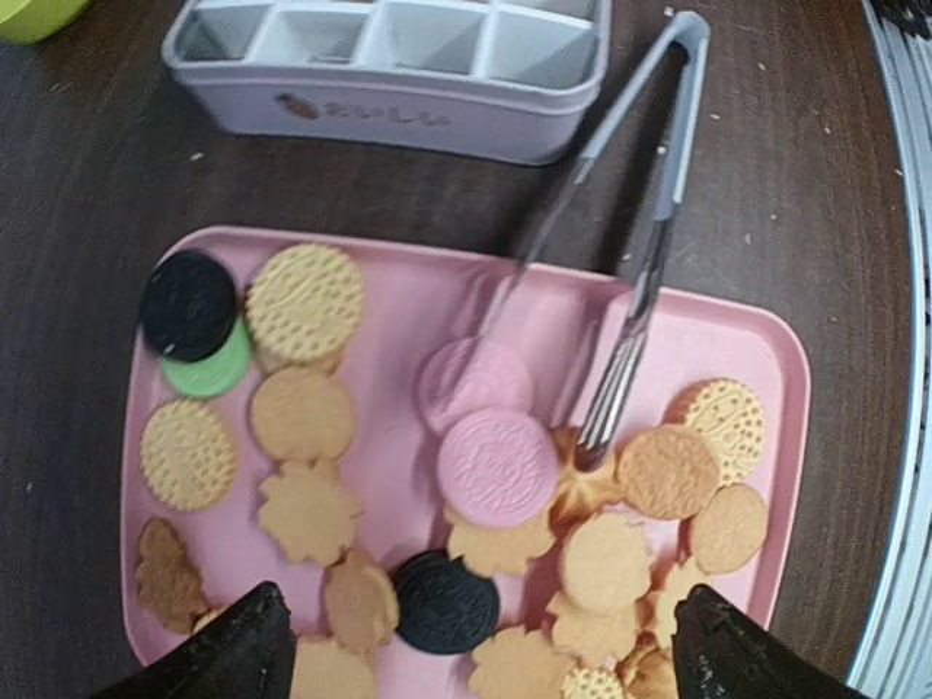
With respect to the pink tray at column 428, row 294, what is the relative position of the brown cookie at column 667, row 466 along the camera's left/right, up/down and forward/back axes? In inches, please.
Right: 3.8in, then down: 2.7in, then back: 0.4in.
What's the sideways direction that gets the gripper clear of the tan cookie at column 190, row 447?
Right.
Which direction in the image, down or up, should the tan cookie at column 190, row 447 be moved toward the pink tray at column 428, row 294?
Up.
